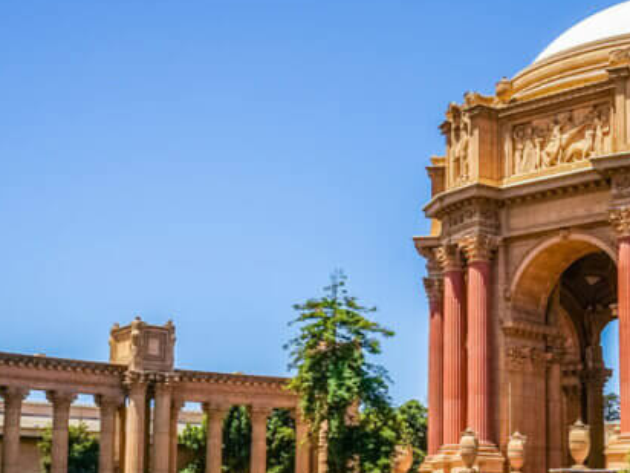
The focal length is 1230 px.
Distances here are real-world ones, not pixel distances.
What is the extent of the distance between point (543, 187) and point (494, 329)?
5365 mm

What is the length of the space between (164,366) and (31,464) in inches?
654

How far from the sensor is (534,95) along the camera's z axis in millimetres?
43826

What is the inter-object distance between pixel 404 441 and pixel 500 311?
17903 millimetres

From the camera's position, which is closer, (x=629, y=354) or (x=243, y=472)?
(x=629, y=354)

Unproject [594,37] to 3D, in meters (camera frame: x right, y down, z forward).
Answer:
(10.21, -7.24, 45.10)

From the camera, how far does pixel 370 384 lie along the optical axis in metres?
44.8

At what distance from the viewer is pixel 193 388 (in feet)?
220

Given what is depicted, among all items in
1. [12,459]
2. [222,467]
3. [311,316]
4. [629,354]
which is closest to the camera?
[629,354]

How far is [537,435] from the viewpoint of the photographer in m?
45.0

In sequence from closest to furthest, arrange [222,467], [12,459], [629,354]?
[629,354], [12,459], [222,467]

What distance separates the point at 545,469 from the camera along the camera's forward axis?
45.5 meters

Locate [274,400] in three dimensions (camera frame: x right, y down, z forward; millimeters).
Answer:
(-2269, 9183, 68662)

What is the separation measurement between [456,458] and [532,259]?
753cm

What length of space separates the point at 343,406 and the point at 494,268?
7380 millimetres

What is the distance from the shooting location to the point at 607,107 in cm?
4123

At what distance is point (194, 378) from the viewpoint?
6697 centimetres

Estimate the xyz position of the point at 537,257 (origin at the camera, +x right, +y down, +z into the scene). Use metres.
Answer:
(7.85, 0.75, 43.02)

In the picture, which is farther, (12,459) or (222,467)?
(222,467)

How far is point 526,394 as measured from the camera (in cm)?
4432

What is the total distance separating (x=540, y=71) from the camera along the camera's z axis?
149 ft

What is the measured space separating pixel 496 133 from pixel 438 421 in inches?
419

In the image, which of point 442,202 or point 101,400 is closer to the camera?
point 442,202
